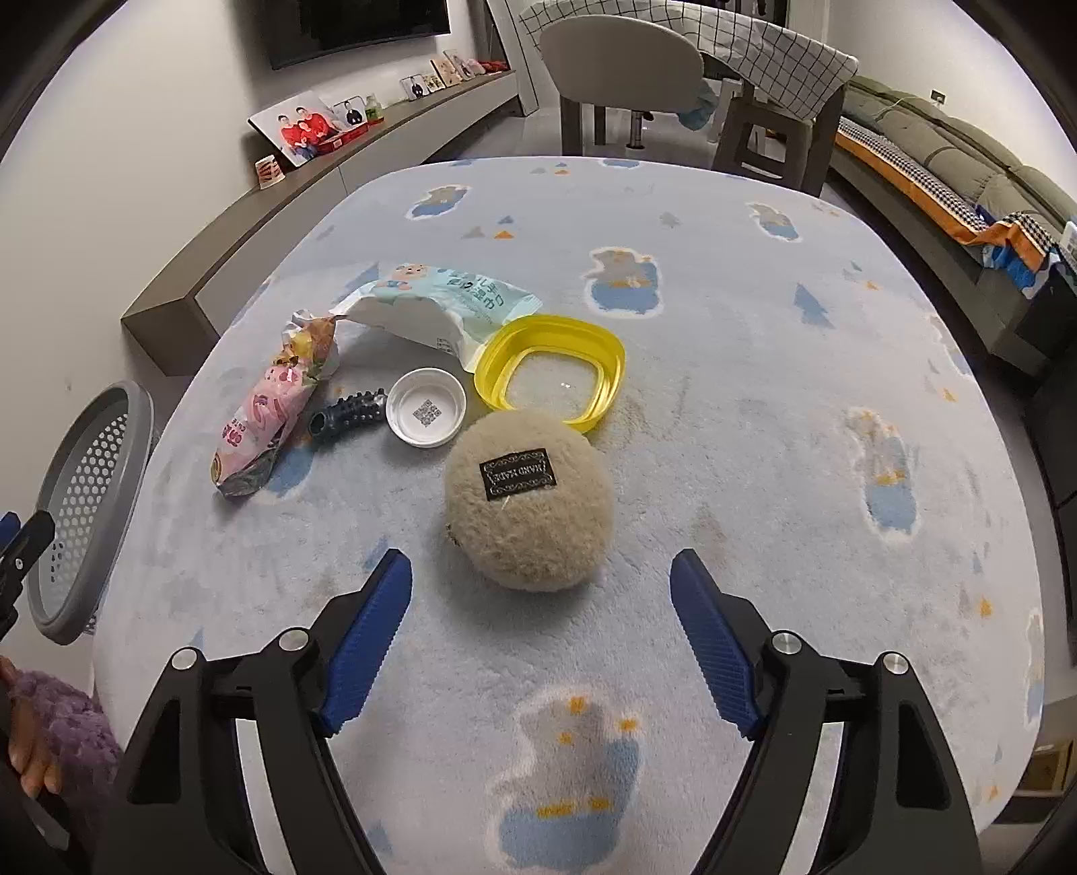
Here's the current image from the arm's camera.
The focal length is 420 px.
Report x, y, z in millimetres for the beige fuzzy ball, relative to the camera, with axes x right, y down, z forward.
(-4, 14, 139)
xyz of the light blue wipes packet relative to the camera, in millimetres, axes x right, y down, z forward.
(-51, -84, 206)
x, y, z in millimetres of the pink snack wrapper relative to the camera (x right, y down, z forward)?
(-145, -23, 188)
